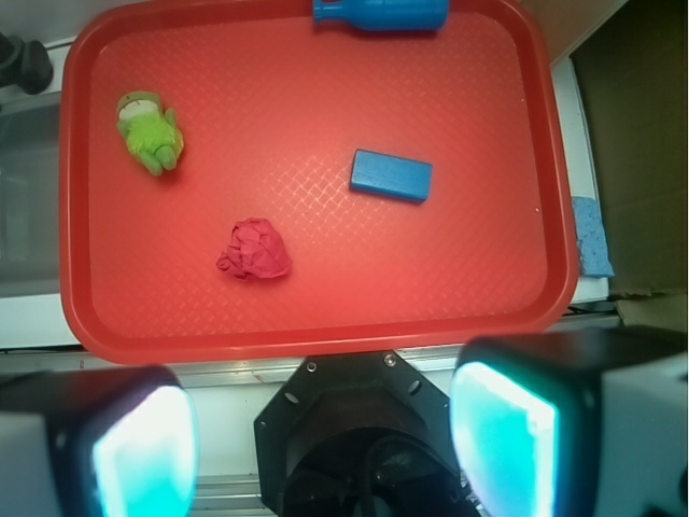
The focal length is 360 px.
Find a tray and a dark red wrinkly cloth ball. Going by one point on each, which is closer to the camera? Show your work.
Tray: at (323, 333), depth ≈ 26.7 cm
Dark red wrinkly cloth ball: at (255, 249), depth ≈ 23.8 cm
Compare the depths: 23.8 < 26.7
Closer to the camera: dark red wrinkly cloth ball
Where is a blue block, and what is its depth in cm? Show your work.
Position in the image: (392, 173)
Opposite edges: (352, 168), (429, 184)
Size in the image = √((429 - 352)² + (184 - 168)²) = 79 px
True size ≈ 6.0 cm
Depth = focal length × true size / size in the image = 360 × 6.0 / 79 = 27.3 cm
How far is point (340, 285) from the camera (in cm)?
27.5
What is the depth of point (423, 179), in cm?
27.0
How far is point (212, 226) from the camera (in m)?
0.279
